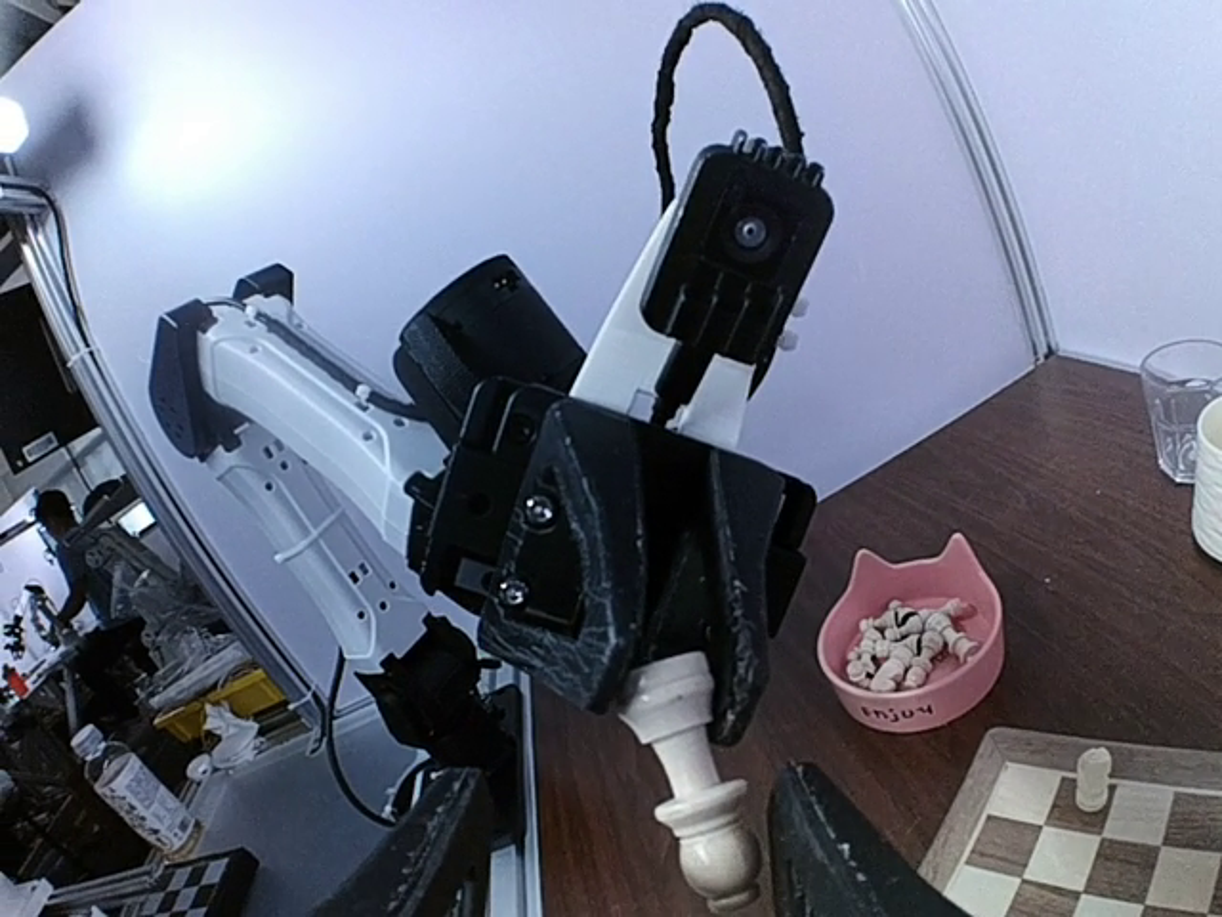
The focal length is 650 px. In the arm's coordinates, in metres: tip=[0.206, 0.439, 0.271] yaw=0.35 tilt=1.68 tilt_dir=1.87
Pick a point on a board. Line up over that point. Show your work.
Board: at (1016, 851)
Going straight down, the gripper lands: below the image
Offset right in the image ≈ 0.089 m
Offset up in the image ≈ 0.089 m
Image right, in the arm's axes = (cos(yaw), sin(yaw)) = (cos(0.35), sin(0.35)) = (0.939, 0.343)
Image up, in the arm's axes = (-sin(yaw), cos(yaw)) = (-0.343, 0.939)
Move = offset right * image right + offset up * image up = 0.089 * (0.939, 0.343) + 0.089 * (-0.343, 0.939) = (0.053, 0.114) m
New position = tip + move = (0.206, 0.439) + (0.053, 0.114) = (0.259, 0.553) m
Distance to move = sqrt(0.053^2 + 0.114^2) = 0.126 m
Lined up to begin with (within 0.02 m)? 0.126 >= 0.02, so no
